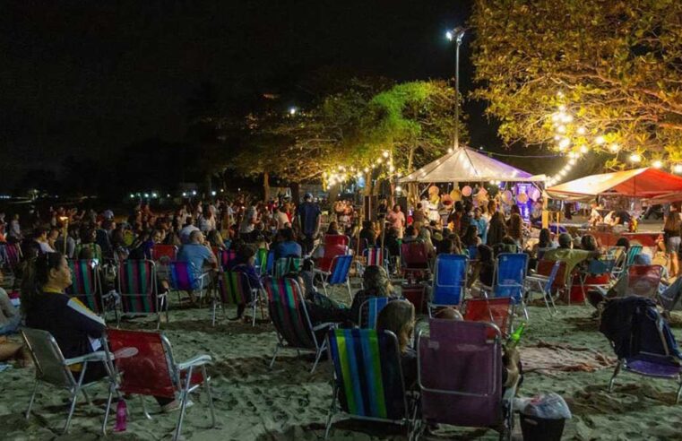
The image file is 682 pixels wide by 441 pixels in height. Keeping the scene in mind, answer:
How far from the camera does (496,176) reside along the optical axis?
48.5 feet

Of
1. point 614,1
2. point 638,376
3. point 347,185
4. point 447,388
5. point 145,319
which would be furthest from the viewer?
point 347,185

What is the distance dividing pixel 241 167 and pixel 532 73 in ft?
79.8

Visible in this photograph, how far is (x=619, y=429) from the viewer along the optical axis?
4.22 m

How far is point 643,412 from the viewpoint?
180 inches

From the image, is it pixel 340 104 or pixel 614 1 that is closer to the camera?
pixel 614 1

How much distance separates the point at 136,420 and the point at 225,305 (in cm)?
376

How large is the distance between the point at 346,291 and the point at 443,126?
1622cm

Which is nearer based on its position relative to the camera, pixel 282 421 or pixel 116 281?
pixel 282 421

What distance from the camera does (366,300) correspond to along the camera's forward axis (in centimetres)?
518

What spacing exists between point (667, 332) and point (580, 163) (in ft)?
78.1

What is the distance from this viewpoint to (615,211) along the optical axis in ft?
52.3

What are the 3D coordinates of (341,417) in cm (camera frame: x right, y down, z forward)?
(1, 150, 447)

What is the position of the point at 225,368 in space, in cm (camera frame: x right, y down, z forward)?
(-115, 147, 582)

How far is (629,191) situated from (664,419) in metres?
7.89

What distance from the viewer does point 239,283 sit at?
757cm

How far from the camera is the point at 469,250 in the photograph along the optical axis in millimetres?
10414

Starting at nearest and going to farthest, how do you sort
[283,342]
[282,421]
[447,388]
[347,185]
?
1. [447,388]
2. [282,421]
3. [283,342]
4. [347,185]

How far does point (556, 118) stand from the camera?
11469 mm

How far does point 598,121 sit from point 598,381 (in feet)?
23.2

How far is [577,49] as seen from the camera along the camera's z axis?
10.3 metres

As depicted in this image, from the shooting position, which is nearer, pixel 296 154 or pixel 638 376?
pixel 638 376

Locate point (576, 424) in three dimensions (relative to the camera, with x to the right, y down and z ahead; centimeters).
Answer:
(173, 150, 430)
